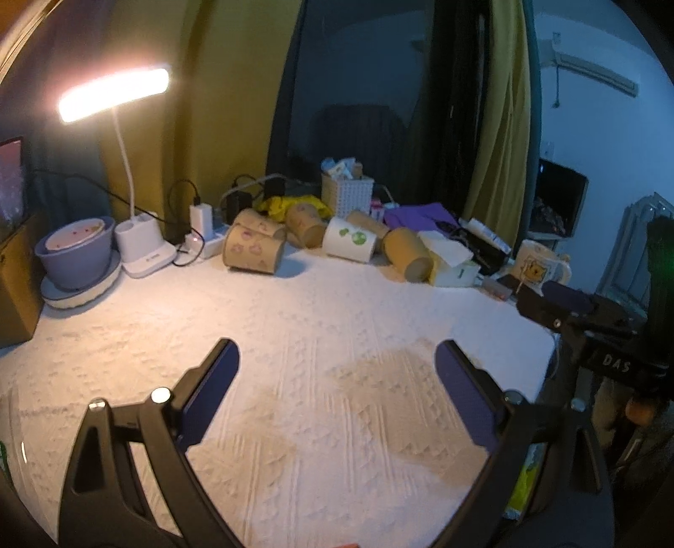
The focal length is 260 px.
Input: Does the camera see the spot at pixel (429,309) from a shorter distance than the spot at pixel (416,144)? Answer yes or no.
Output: Yes.
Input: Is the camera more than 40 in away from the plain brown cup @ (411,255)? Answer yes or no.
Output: No.
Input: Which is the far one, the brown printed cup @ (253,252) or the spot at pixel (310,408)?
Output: The brown printed cup @ (253,252).
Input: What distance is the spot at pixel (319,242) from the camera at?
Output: Roughly 19.3 in.
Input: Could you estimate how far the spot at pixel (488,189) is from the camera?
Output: Roughly 38.1 in.
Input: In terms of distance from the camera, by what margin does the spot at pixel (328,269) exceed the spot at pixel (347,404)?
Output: Roughly 8.5 in.
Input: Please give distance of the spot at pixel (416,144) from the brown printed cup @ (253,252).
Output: Roughly 40.3 in.
